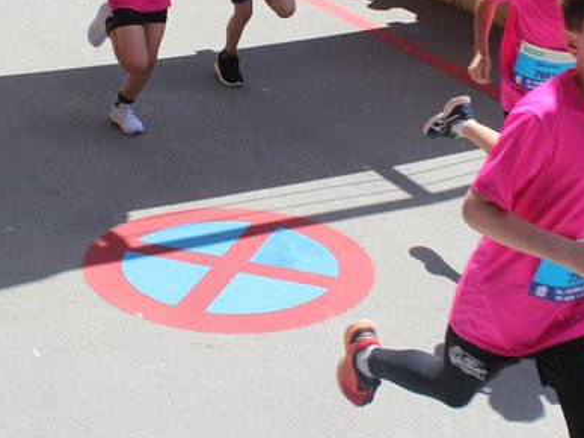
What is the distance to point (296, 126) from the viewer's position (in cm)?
807

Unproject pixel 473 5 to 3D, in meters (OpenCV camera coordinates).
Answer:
(1.47, -1.73, 10.55)

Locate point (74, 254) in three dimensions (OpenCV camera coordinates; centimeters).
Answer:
(-104, 17, 626)

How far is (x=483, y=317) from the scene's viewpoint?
3878 millimetres

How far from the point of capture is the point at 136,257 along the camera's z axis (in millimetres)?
6257

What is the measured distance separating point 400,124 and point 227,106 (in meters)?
1.12

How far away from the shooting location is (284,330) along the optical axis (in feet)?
18.5

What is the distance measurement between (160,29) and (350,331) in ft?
12.2

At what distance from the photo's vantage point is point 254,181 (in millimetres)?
7218

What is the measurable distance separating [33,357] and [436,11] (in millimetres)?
6192

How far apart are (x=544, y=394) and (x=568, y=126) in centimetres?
200

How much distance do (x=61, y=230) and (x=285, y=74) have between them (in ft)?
9.56

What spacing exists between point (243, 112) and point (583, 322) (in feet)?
15.5

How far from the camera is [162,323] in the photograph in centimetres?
565

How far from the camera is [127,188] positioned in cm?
706

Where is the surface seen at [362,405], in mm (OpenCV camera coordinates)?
(246, 648, 4662)

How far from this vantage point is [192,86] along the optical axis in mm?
8730

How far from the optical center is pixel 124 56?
7.66 metres
